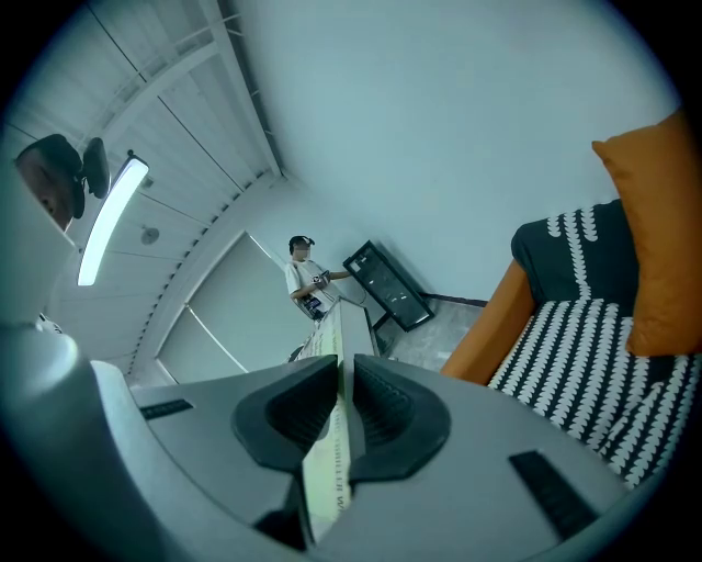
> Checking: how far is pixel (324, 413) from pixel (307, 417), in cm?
1.1 cm
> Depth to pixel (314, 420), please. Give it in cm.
7.3 cm
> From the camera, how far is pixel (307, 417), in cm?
7.0 cm
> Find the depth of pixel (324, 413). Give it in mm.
77 mm
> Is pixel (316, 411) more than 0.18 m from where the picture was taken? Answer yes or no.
no
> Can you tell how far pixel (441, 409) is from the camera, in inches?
2.2 in
